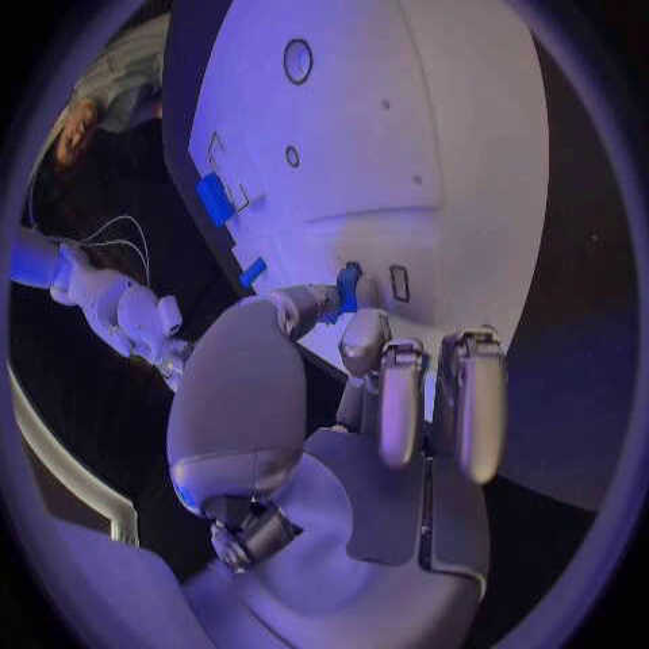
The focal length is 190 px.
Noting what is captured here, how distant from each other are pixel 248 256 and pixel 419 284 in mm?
256

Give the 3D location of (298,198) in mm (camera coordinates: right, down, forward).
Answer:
(-22, -77, 126)

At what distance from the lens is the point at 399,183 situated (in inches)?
2.96

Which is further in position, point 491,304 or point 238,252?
point 238,252

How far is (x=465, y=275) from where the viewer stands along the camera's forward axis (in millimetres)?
84

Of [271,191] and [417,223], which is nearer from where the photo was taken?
[417,223]

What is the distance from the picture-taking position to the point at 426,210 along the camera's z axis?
0.079 m

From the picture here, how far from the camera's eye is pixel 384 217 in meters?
0.098

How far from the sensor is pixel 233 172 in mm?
137

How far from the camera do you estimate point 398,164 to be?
0.070 m

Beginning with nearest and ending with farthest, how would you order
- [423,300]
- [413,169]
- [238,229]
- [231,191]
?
[413,169], [423,300], [231,191], [238,229]

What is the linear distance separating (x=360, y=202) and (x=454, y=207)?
52 millimetres

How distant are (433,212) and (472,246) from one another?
0.025 m

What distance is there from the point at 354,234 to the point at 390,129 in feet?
0.203

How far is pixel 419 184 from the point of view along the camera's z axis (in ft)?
0.228

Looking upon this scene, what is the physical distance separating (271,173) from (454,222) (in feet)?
0.462

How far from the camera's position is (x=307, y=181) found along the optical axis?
0.362 ft

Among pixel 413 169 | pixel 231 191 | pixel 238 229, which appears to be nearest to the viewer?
pixel 413 169

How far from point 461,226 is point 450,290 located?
34 millimetres

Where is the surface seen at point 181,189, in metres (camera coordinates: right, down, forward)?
(-0.393, -0.294, 0.350)

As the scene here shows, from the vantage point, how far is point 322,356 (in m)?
0.355

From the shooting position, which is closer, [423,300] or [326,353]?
[423,300]

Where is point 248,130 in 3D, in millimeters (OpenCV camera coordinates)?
(-67, -132, 113)
